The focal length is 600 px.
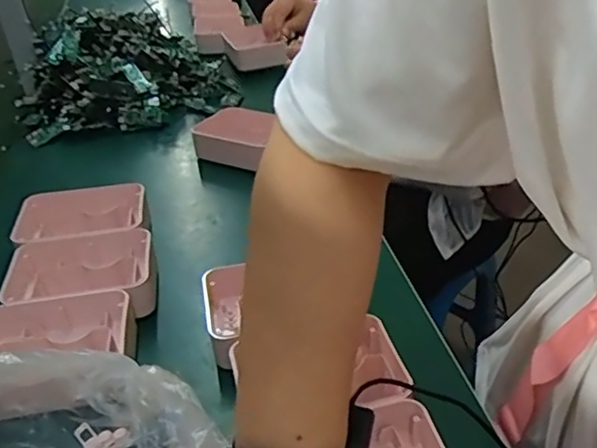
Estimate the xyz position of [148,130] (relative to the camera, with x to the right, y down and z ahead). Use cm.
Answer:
(-21.7, -13.3, 90.8)

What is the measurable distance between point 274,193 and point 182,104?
27.47 inches

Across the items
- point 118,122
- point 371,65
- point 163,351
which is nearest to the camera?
point 371,65

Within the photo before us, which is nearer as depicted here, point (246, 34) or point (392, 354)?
point (392, 354)

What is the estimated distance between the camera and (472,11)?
9.26 inches

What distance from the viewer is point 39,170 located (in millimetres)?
851

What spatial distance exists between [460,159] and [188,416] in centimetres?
24.3

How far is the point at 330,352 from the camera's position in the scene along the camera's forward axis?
0.30 meters

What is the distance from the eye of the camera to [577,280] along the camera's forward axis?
377 mm

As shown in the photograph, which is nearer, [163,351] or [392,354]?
[392,354]

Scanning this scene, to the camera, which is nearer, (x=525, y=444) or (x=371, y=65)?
(x=371, y=65)

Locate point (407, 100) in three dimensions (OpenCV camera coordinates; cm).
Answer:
(4.8, -5.3, 26.3)

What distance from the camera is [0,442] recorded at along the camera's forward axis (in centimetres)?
43.2

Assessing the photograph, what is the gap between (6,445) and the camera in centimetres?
43.0

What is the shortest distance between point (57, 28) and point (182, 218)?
452 millimetres

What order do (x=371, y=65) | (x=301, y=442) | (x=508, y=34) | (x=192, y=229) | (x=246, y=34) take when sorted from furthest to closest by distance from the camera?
(x=246, y=34)
(x=192, y=229)
(x=301, y=442)
(x=371, y=65)
(x=508, y=34)

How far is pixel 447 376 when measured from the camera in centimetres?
56.2

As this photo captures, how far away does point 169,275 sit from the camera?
62.9cm

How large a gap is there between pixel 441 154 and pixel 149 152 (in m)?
0.66

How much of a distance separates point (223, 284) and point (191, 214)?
181mm

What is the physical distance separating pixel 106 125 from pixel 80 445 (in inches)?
22.33

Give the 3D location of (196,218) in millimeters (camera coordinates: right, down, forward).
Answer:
(-118, -4, 718)

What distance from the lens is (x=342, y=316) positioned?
0.30 meters
